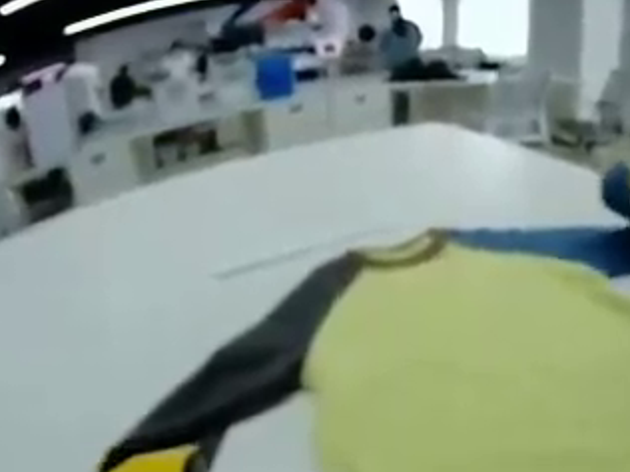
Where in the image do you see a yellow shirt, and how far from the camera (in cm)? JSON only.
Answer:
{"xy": [515, 407], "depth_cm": 26.6}

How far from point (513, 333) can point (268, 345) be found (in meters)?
0.222

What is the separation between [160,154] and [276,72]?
2.700 metres

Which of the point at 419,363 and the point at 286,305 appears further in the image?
the point at 286,305

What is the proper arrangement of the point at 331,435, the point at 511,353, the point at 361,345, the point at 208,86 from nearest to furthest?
1. the point at 331,435
2. the point at 511,353
3. the point at 361,345
4. the point at 208,86

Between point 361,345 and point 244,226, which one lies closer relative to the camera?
point 361,345

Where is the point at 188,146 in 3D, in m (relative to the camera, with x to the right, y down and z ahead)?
(-1.523, -1.032, 4.744)

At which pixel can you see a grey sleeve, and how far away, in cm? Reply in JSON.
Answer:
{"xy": [246, 367], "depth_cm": 34.8}

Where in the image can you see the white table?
[36,347]

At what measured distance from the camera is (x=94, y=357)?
0.418 meters

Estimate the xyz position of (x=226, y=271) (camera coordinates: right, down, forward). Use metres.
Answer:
(-0.116, 0.043, 0.541)

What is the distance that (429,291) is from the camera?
1.387 ft

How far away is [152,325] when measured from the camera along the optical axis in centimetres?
45.7

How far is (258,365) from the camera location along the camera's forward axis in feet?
1.148

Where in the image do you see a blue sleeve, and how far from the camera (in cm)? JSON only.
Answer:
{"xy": [565, 243], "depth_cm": 47.1}

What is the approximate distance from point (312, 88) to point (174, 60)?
3923 mm

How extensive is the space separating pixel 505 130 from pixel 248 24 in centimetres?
470.7

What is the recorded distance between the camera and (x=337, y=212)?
665 millimetres

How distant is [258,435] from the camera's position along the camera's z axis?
11.62 inches

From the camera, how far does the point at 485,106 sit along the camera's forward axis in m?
2.533

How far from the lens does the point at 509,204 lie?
2.007 ft
